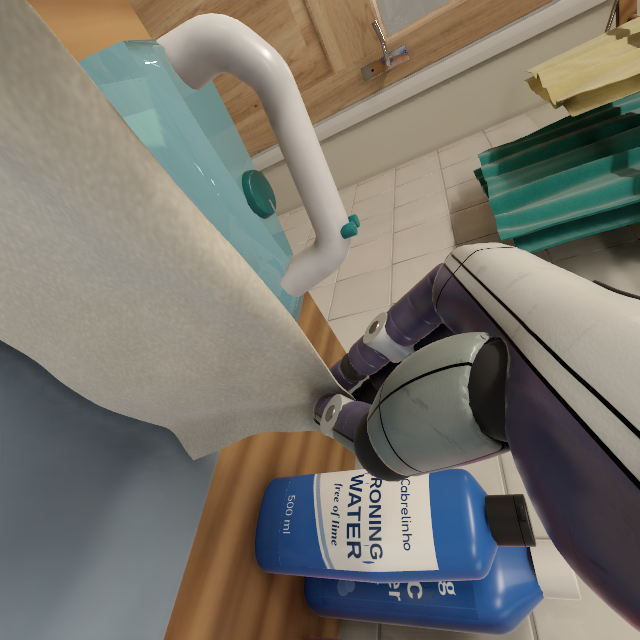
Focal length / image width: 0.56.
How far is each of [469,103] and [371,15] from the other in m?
0.41

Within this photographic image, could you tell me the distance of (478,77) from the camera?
3.844 ft

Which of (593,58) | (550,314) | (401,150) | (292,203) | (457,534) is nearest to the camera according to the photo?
(550,314)

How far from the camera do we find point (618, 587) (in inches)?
1.94

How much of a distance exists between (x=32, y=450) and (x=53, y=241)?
0.12 meters

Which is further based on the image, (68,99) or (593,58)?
(593,58)

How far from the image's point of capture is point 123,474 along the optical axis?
0.22m

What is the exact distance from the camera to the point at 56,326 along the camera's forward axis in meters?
0.16

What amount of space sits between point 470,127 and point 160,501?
1.43 meters

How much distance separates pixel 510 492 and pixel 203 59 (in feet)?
1.73

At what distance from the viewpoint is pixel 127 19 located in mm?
338

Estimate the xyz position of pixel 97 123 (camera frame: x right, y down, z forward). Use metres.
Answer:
(-0.051, -0.045, 0.085)

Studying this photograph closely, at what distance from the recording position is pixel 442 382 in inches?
3.21

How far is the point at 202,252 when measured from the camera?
10.8 centimetres

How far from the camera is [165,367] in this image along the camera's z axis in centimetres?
16.4

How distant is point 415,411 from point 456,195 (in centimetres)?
106.7

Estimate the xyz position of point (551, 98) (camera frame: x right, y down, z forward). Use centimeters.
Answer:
(39.3, -37.6, 62.9)

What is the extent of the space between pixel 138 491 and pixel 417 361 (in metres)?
0.21

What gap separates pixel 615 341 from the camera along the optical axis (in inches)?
2.26

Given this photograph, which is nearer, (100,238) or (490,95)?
(100,238)

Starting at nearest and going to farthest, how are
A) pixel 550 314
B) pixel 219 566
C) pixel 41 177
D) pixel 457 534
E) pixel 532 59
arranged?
pixel 550 314, pixel 41 177, pixel 457 534, pixel 219 566, pixel 532 59

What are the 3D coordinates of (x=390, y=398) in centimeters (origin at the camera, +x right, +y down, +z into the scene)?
(1.8, 2.0, 9.5)

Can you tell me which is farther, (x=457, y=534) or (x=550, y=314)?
(x=457, y=534)
